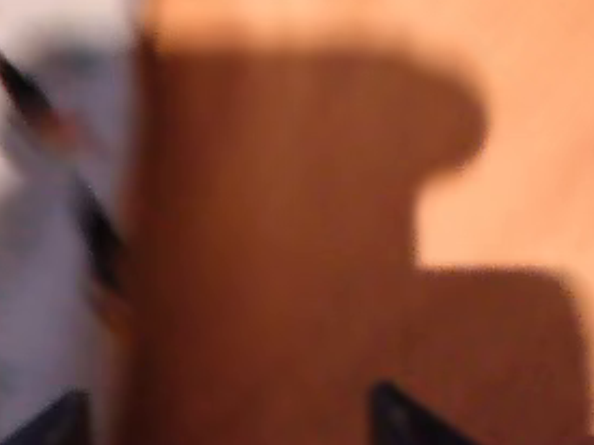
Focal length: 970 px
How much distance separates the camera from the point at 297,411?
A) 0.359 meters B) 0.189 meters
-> B) 0.189 meters
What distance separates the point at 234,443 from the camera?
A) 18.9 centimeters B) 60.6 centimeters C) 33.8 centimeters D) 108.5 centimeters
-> A) 18.9 centimeters
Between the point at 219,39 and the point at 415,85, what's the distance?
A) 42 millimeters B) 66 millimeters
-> A) 42 millimeters
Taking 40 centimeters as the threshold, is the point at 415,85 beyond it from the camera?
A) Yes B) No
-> B) No
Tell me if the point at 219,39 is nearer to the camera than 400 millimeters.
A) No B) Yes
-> B) Yes
